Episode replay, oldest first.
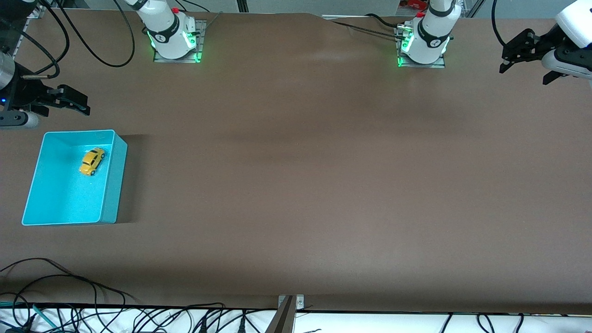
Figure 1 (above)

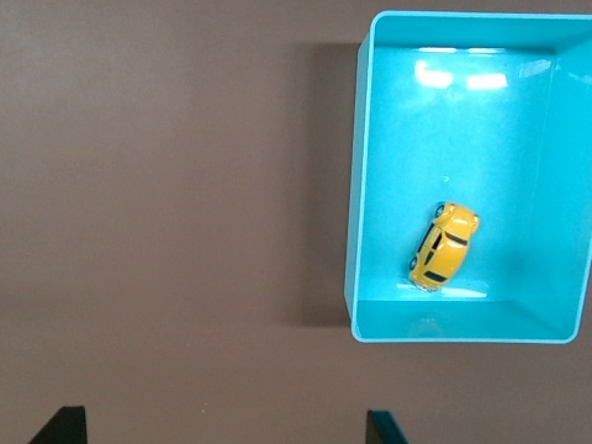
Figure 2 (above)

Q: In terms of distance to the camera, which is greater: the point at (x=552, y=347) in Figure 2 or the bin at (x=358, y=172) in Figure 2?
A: the point at (x=552, y=347) in Figure 2
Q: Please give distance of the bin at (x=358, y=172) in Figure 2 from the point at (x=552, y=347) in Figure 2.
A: about 368 mm
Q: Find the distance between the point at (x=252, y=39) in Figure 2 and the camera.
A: about 534 mm
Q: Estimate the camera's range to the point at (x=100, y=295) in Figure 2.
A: about 569 mm
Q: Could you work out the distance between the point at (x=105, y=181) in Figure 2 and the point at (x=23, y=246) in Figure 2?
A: about 131 mm
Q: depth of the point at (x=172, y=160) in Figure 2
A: about 549 mm
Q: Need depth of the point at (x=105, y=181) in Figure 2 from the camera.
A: about 546 mm
